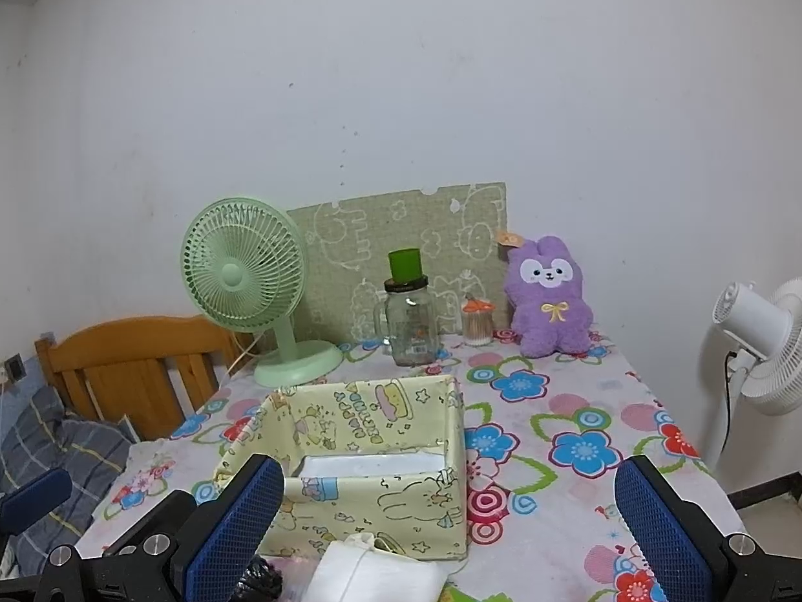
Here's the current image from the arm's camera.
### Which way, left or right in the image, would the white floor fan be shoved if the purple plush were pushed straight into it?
right

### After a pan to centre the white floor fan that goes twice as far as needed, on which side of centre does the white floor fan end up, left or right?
left

